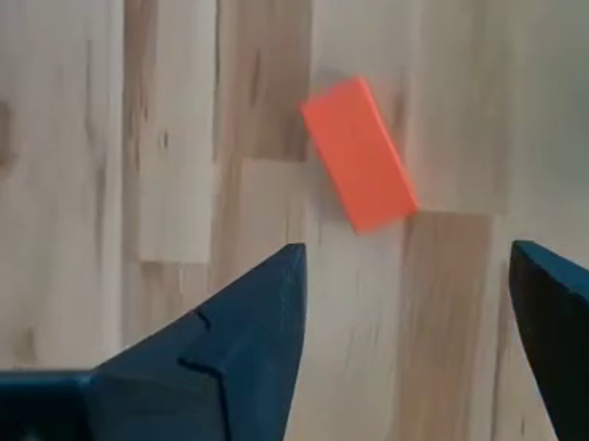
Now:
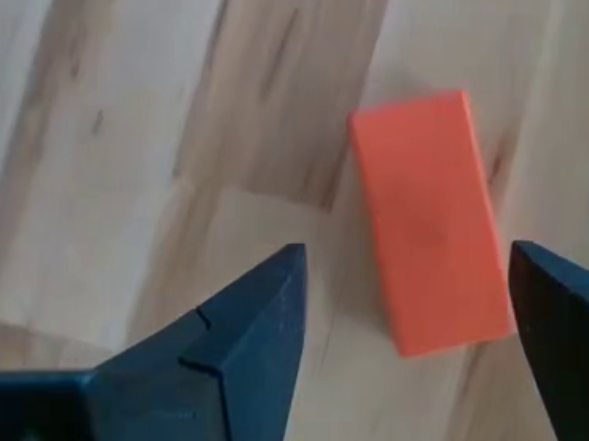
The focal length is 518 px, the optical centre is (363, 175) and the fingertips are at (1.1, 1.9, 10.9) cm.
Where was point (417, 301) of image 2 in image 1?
[358, 202]
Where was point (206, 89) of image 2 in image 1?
[219, 109]
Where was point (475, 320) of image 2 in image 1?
[393, 205]
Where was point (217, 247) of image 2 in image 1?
[246, 196]
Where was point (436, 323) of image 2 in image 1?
[371, 212]
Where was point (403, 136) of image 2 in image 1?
[330, 112]
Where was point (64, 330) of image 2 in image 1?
[177, 257]
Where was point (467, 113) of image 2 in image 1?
[367, 94]
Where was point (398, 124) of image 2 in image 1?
[326, 107]
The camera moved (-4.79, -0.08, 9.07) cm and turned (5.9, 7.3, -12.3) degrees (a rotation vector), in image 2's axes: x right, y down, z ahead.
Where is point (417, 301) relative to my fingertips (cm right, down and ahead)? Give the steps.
Match in image 1: (358, 202)
Lens distortion: small
Corrected for the turn = (358, 202) rotated by (-5.9, -7.3, 12.3) degrees = (280, 247)
Shift in x = 280 - 417 = -137 px
Pixels from centre = 280 - 363 = -83 px
Depth = (focal length · move right - pixels from centre · move ahead) / shift = (518 · (-4.79) - (-83) · 9.07) / (-137) = (-2481.22 - (-752.81)) / (-137) = -1728.41 / (-137) = 12.6 cm
Right of the camera = (x - centre x) · depth / focal length = (417 - 363) · 12.6 / 518 = 1.3 cm
Down from the camera = (y - centre y) · depth / focal length = (301 - 175) · 12.6 / 518 = 3.1 cm
Offset = (right, down, depth) - fingertips = (1.3, 3.1, 12.6) - (1.1, 1.9, 10.9) = (0.2, 1.2, 1.7) cm
Between the fingers? maybe
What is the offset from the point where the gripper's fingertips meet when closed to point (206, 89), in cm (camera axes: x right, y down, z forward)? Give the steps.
Match in image 1: (219, 109)
Lens distortion: small
Corrected for the turn = (219, 109) rotated by (-5.9, -7.3, 12.3) degrees = (160, 123)
Shift in x = 160 - 206 = -46 px
Pixels from centre = 160 - 363 = -203 px
Depth = (focal length · move right - pixels from centre · move ahead) / shift = (518 · (-4.79) - (-203) · 9.07) / (-46) = (-2481.22 - (-1841.21)) / (-46) = -640.01 / (-46) = 13.9 cm
Right of the camera = (x - centre x) · depth / focal length = (206 - 363) · 13.9 / 518 = -4.2 cm
Down from the camera = (y - centre y) · depth / focal length = (89 - 175) · 13.9 / 518 = -2.3 cm
Offset = (right, down, depth) - fingertips = (-4.2, -2.3, 13.9) - (1.1, 1.9, 10.9) = (-5.3, -4.2, 3.0) cm
Between the fingers? no
